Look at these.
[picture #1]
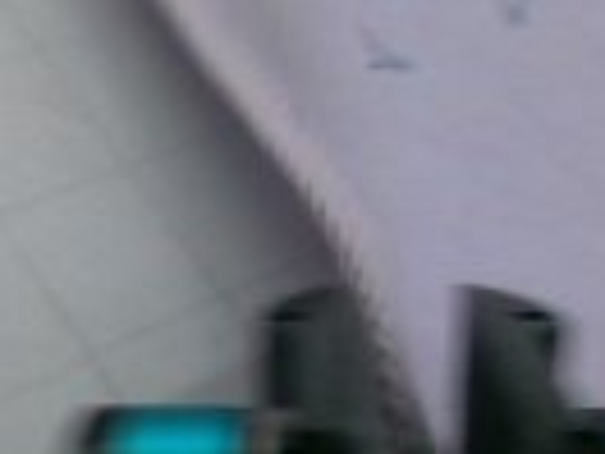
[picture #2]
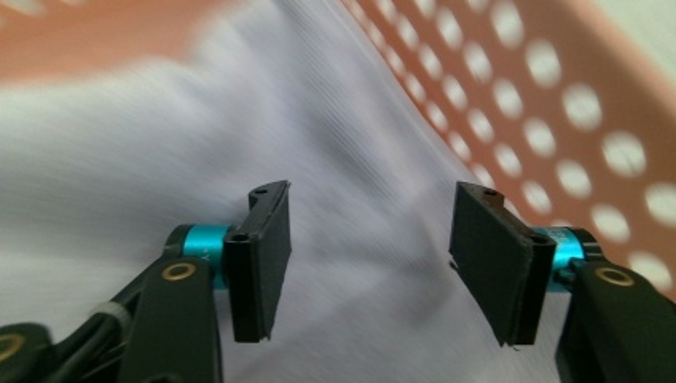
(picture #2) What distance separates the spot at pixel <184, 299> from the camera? The photo places the spot at pixel <184, 299> at a depth of 2.4 inches.
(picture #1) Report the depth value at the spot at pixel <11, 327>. Measured from the camera, the spot at pixel <11, 327> is 4.7 inches away.
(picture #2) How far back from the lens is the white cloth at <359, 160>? The white cloth at <359, 160> lies at roughly 6.4 inches from the camera.
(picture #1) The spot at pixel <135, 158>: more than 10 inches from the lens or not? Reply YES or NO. NO
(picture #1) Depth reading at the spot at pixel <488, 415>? The depth of the spot at pixel <488, 415> is 3.5 inches.
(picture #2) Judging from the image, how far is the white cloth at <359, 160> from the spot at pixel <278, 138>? The vector from the white cloth at <359, 160> to the spot at pixel <278, 138> has a length of 1.6 inches.
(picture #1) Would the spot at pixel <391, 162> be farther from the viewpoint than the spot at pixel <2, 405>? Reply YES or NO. YES
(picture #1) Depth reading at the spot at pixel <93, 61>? The spot at pixel <93, 61> lies at roughly 5.9 inches from the camera.
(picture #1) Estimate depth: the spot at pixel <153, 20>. The range from the camera to the spot at pixel <153, 20> is 6.2 inches.
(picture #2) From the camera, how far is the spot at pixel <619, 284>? The spot at pixel <619, 284> lies at roughly 2.6 inches from the camera.
